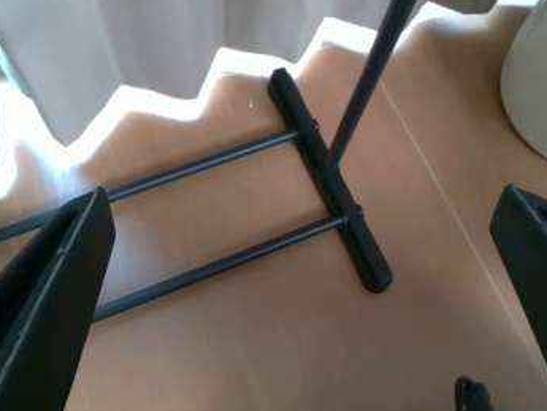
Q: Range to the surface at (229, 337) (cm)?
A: 74.5
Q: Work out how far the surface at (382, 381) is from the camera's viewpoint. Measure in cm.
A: 74.3
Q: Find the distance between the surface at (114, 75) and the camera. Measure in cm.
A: 79.5
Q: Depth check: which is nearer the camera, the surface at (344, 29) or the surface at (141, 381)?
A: surface at (141, 381)
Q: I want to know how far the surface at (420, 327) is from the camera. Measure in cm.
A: 78.0
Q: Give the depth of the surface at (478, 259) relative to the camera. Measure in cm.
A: 83.3
